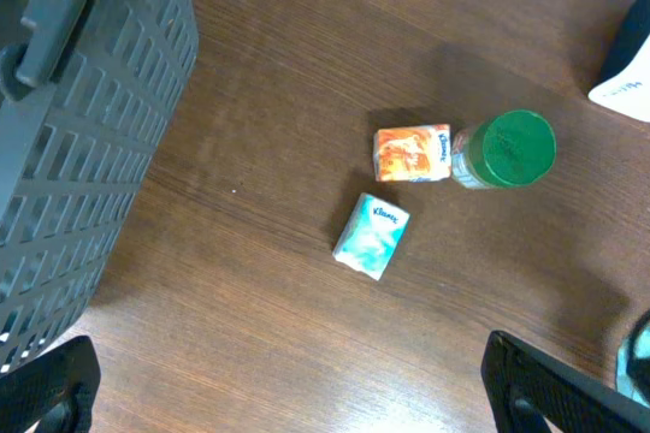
Q1. Given the gripper's current pointing direction, how far ahead of the fingertips is the crinkled packet located at [373, 230] (centimetres)? Roughly is fine. Digits only.
A1. 27

Q2. how far ahead along the gripper direction is the grey basket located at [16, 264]
Report lengths in centimetres. Roughly is fine. Digits only.
A2. 11

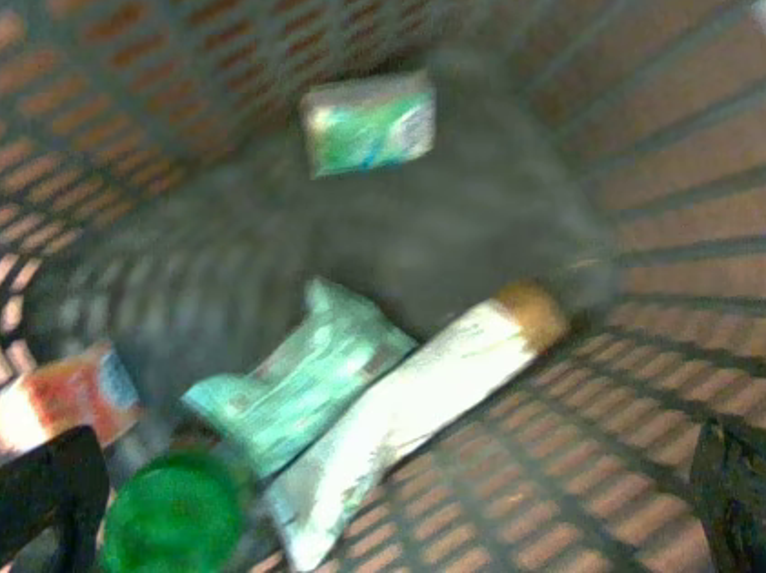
Q3. Given the gripper's current pointing direction, how far ahead of the fingertips is the small green packet located at [368, 115] (centimetres)? Roughly is fine. Digits only.
A3. 29

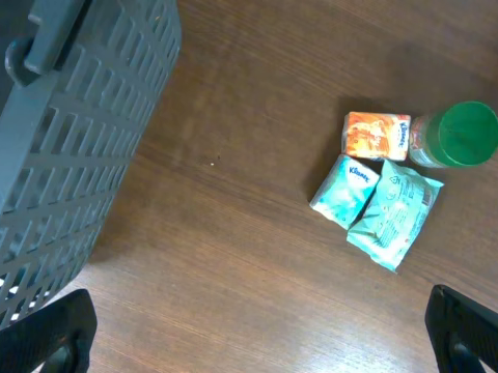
Q4. Given the gripper's current pointing direction, how far ahead of the fingertips is the crinkled packet located at [383, 233] (centimetres)? Roughly is fine. Digits only.
A4. 25

